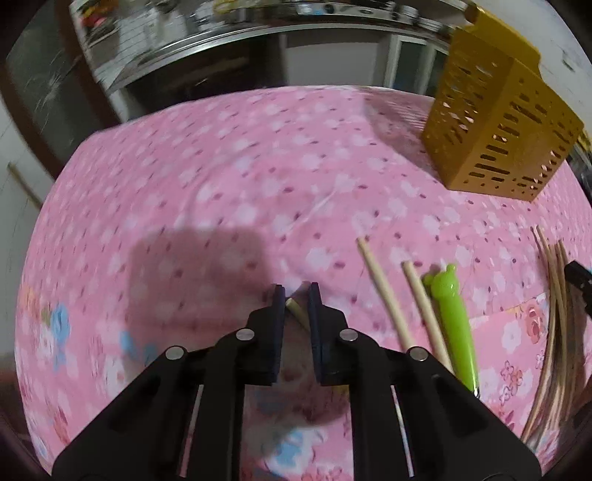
If you stretched a string from point column 390, row 205 straight to point column 334, row 346, how long would it be? 11.2 centimetres
Point column 334, row 346 and point column 148, row 325: how much farther off is the second one? 4.2 centimetres
What is the distance between the camera and point column 257, row 186? 16.2 centimetres
